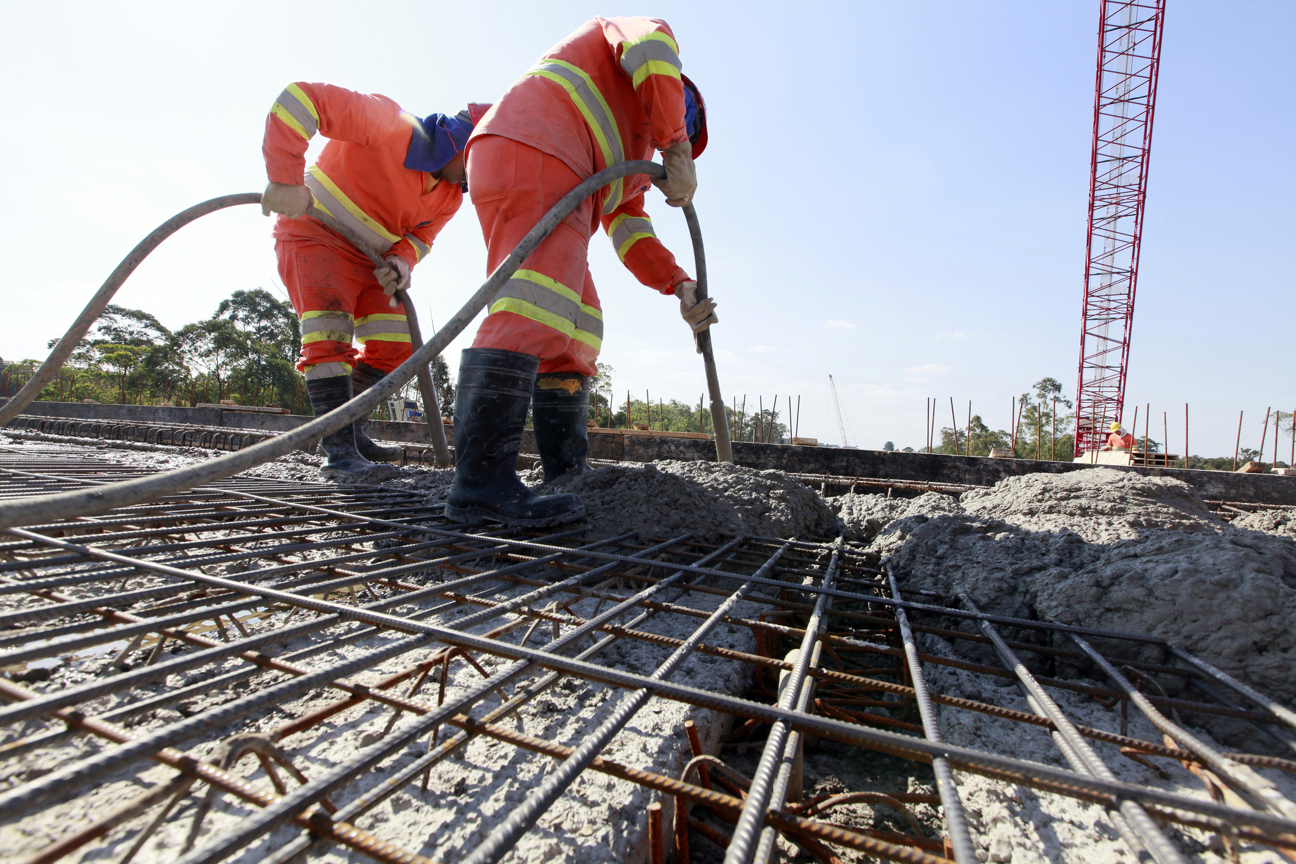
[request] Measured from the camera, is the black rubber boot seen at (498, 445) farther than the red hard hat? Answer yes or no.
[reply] no
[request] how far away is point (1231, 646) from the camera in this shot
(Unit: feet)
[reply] The z-distance from the camera to point (1231, 646) is 2.7 ft.
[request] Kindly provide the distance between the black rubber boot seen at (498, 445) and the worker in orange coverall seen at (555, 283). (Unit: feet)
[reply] distance from the black rubber boot seen at (498, 445) to the worker in orange coverall seen at (555, 283) is roughly 1.2 ft
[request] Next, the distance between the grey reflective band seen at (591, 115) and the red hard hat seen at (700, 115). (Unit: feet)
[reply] The red hard hat seen at (700, 115) lies at a distance from the grey reflective band seen at (591, 115) of about 1.4 ft.
